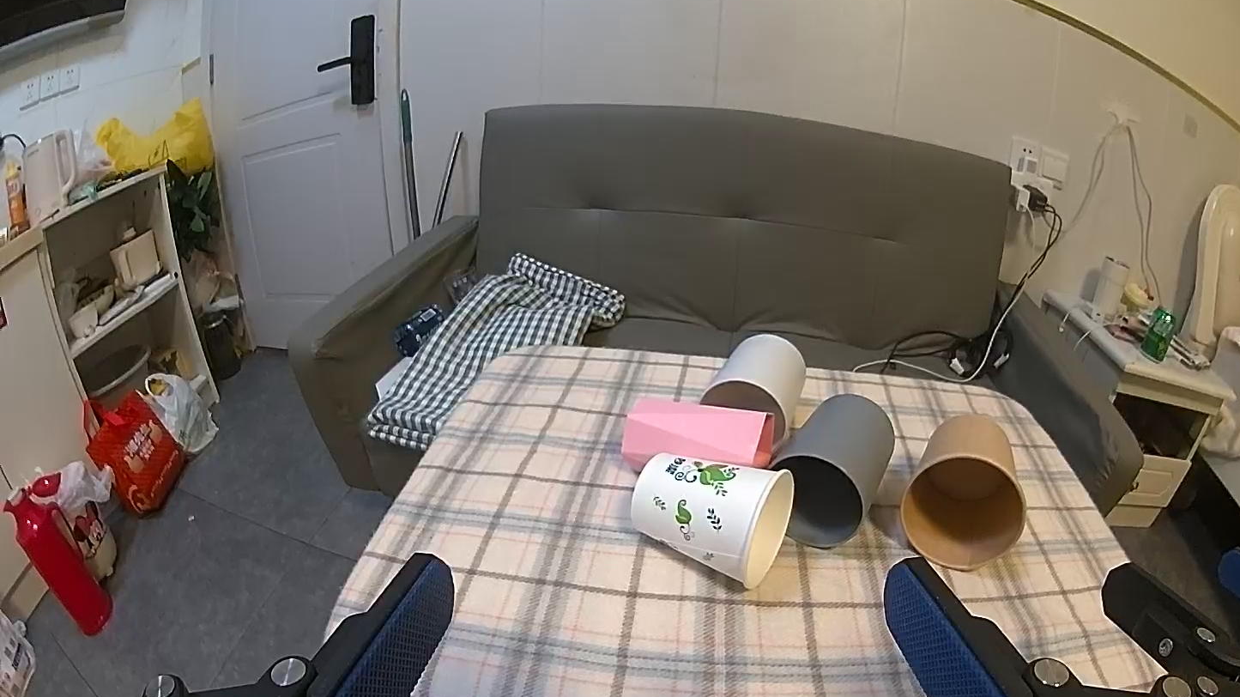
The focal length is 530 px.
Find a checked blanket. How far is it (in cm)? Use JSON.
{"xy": [536, 304], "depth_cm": 102.7}
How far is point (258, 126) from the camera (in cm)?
111.8
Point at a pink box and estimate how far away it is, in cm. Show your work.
Location: (731, 436)
Opposite edges: (624, 434), (772, 434)
Span in the image = 772 - 624 = 148 px
True span ≈ 10.3 cm
Distance from the camera = focal length · true span / span in the image = 530 · 10.3 / 148 = 36.9 cm
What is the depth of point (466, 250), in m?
1.116
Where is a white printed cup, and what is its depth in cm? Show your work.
Location: (727, 518)
Opposite edges: (703, 563), (717, 462)
Span in the image = √((717 - 703)² + (563 - 462)²) = 102 px
True span ≈ 5.9 cm
Distance from the camera = focal length · true span / span in the image = 530 · 5.9 / 102 = 30.7 cm
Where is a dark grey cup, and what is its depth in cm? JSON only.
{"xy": [837, 459], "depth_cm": 31.0}
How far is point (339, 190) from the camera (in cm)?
122.8
